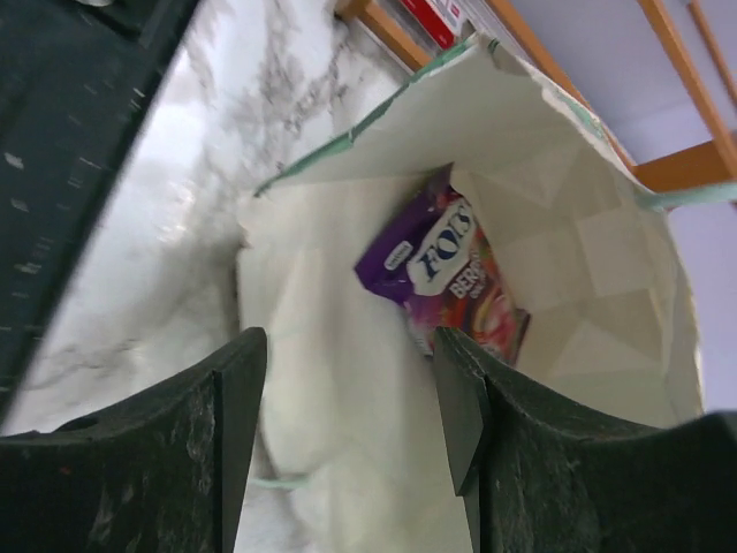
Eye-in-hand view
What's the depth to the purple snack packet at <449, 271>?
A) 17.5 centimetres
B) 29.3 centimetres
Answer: B)
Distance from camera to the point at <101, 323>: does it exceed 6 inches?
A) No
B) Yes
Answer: B)
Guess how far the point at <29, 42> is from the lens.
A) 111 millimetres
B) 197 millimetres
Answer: B)
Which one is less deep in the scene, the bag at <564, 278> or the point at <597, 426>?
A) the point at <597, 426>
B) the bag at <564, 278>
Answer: A)
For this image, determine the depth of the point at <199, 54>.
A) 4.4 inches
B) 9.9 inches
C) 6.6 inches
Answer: B)
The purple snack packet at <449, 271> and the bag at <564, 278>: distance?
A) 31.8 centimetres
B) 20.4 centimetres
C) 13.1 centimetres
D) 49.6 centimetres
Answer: C)
